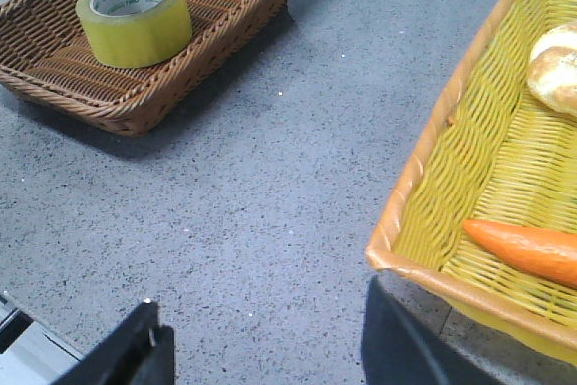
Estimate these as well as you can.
- Estimate the gripper-frame move that brings the fingertips to the tape. Roughly is fine.
- 12 cm to the left, 7 cm up and 41 cm forward, gripper frame.
- Distance of the yellow basket near (493,158) from the gripper fingertips? Roughly is fine.
- Estimated at 32 cm.
- How far must the fingertips go to be at the orange carrot? Roughly is fine.
- approx 24 cm
